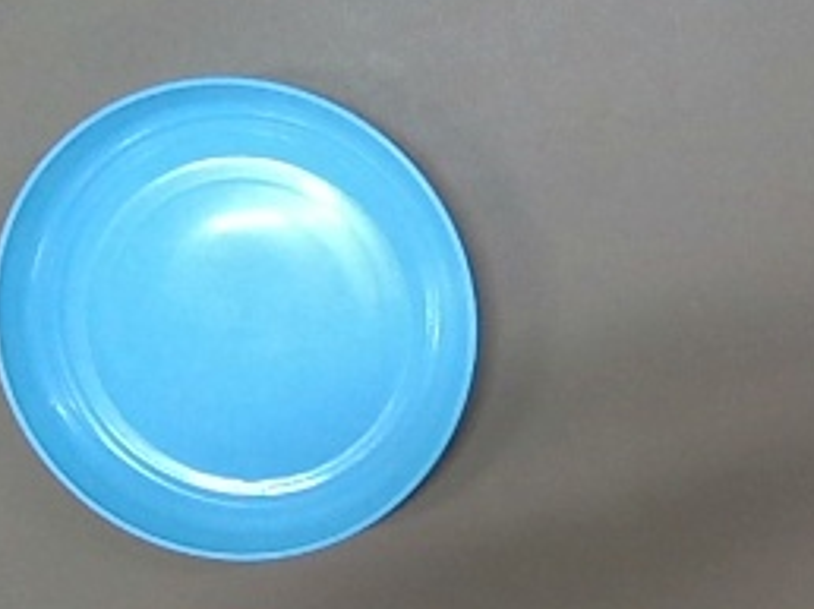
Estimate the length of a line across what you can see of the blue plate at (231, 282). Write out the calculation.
True span: about 19.8 cm
Edges: (233, 80), (233, 556)
Span in pixels = 556 - 80 = 476 px
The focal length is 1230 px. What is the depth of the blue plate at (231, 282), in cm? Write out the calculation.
Distance from the camera = focal length * true span / span in pixels = 1230 * 19.8 / 476 = 51.2 cm
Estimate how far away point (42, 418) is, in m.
0.510
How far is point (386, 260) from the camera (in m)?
0.509
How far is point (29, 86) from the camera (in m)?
0.502
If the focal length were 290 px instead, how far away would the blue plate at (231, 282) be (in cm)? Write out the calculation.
Distance from the camera = focal length * true span / span in pixels = 290 * 19.8 / 476 = 12.1 cm
